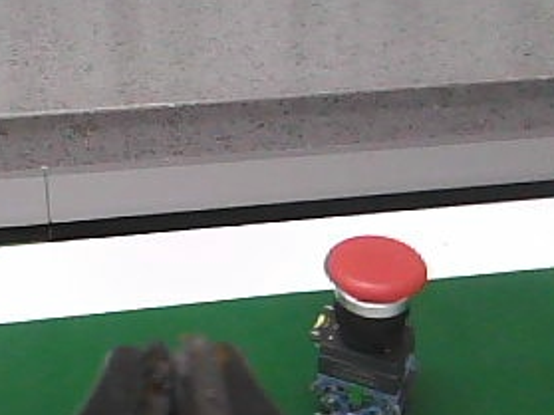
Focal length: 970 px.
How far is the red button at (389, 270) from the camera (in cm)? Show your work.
Real span ≈ 3.6 cm
Opposite edges: (326, 270), (425, 270)
Span in pixels = 425 - 326 = 99 px
Depth = focal length * real span / span in pixels = 970 * 3.6 / 99 = 35.3 cm
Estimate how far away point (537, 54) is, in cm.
64.1
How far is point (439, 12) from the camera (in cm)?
70.7
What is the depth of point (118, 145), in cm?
60.2
